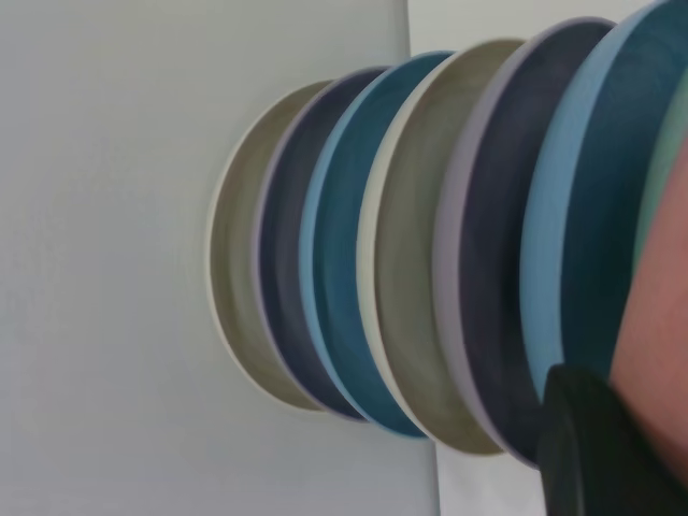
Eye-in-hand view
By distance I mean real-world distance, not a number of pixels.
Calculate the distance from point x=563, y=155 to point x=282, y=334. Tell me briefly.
About 15.1cm apart.
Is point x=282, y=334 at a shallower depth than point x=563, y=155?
no
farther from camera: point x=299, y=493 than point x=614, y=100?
yes
